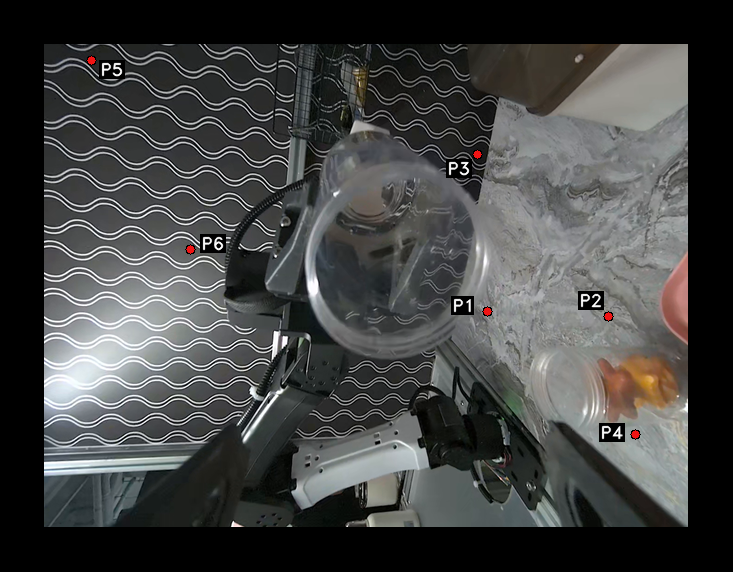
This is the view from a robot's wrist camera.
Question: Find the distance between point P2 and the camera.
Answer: Looks like 13.3 inches.

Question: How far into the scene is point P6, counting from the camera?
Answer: 25.0 inches, roughly.

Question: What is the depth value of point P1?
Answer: The depth is 23.2 inches.

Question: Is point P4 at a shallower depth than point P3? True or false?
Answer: True.

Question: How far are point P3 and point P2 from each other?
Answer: They're about 18.5 inches apart.

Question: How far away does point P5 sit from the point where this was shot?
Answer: Approximately 21.1 inches.

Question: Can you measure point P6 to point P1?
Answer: It's about 23.0 inches.

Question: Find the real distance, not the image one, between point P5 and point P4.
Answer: That's roughly 35.6 inches.

